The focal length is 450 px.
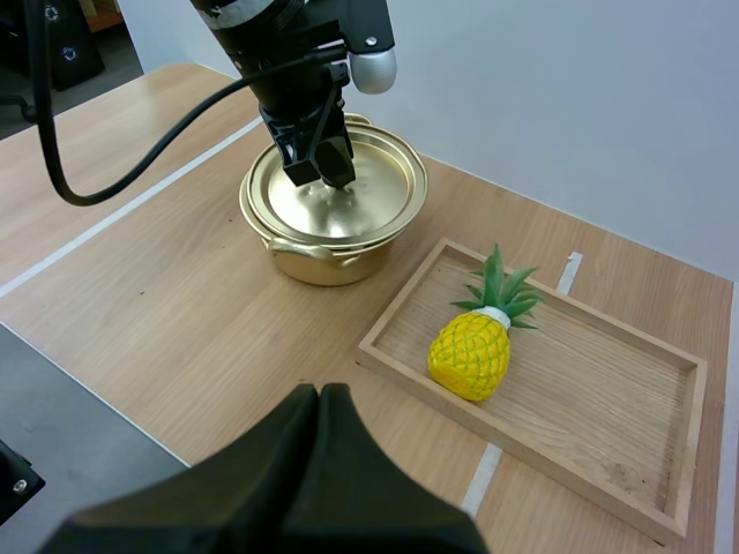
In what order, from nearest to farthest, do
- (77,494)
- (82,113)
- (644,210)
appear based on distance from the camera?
(644,210), (82,113), (77,494)

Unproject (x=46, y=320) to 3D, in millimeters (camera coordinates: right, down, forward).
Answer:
(-293, 35, 395)

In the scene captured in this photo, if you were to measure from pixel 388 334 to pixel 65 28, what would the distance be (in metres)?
2.116

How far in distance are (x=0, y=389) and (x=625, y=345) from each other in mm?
1354

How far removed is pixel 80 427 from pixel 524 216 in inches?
43.55

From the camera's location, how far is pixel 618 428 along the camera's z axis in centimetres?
35.6

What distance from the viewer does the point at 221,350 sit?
38.7 cm

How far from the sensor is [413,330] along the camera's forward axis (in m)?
0.402

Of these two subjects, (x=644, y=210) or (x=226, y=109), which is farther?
(x=226, y=109)

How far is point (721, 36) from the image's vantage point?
35.7cm

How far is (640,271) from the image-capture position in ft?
1.570

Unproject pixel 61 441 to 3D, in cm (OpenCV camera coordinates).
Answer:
(-72.6, 37.3, 102.7)

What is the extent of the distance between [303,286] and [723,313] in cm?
42.4

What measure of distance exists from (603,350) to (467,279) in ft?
0.454

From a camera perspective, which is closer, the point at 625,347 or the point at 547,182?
the point at 625,347

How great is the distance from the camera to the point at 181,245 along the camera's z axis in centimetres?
46.1

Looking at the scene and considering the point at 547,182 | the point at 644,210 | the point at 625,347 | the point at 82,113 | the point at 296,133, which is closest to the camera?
the point at 296,133

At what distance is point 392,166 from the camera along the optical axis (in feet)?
1.468

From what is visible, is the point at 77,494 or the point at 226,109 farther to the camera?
the point at 77,494

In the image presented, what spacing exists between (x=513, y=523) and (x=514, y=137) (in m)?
0.392

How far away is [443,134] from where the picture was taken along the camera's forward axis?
55.4cm

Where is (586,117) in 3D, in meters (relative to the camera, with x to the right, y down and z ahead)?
(0.214, -0.167, 0.451)

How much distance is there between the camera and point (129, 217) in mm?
483
